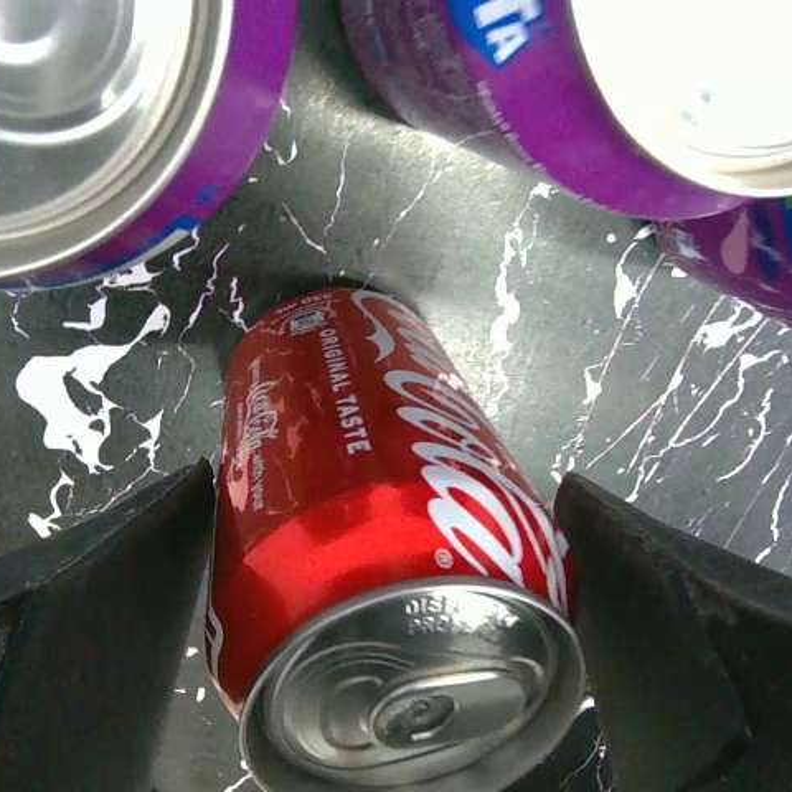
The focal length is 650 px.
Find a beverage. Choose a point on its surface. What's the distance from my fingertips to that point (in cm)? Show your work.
Where the fingertips would meet: pixel (381, 482), depth ≈ 14.9 cm
Beverage: pixel (401, 561), depth ≈ 8.8 cm
Forward = object depth - fingertip depth = 8.8 - 14.9 = -6.1 cm
Right of the fingertips ≈ 0.4 cm
Down from the fingertips ≈ 0.3 cm
Distance = sqrt(forward^2 + right^2 + down^2) = sqrt((-6.1)^2 + 0.4^2 + 0.3^2) = 6.1 cm
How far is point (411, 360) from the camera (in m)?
0.138
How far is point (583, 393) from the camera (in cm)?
21.5
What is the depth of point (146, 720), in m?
0.110
